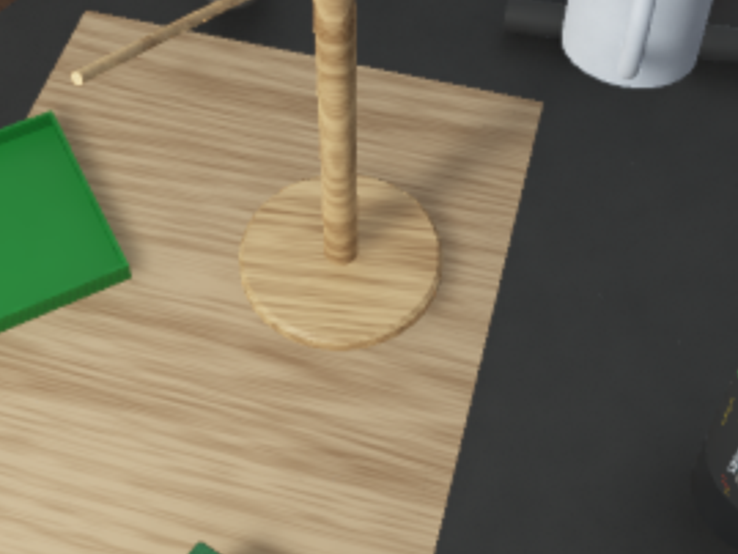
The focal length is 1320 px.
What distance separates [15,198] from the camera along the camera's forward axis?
827mm

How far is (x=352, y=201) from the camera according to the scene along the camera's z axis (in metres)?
0.739

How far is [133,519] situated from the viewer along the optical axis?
28.26 inches

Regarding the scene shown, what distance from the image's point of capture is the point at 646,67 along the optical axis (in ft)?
2.003
